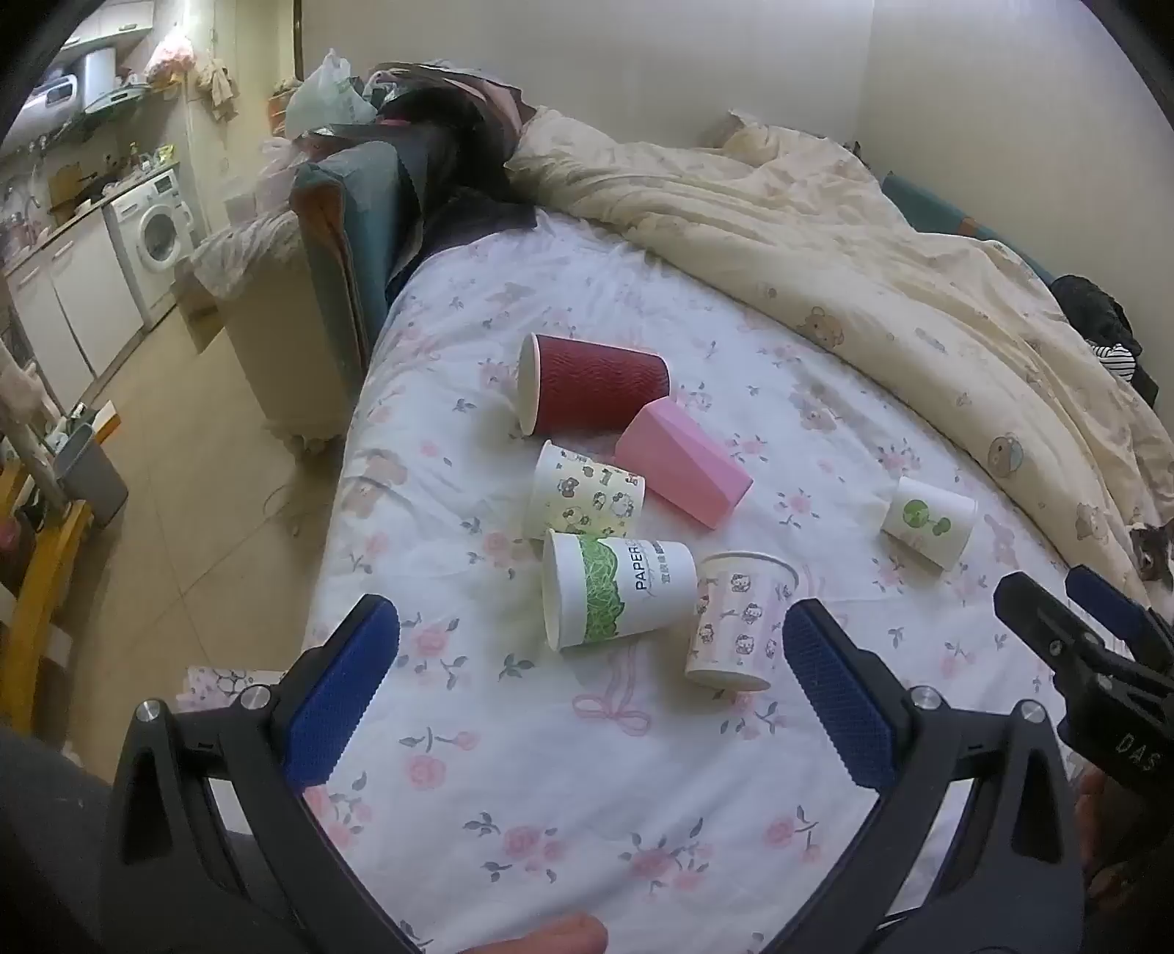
Operator: After exchanging the positions of the Hello Kitty cup at [738, 621] and the dark red ribbed cup at [593, 393], would the camera see the dark red ribbed cup at [593, 393] as the more distant of the two?
Robot: no
Operator: Suppose a laser rangefinder on the camera measures both. Which reflection returns later, the dark red ribbed cup at [593, 393] or the Hello Kitty cup at [738, 621]?
Robot: the dark red ribbed cup
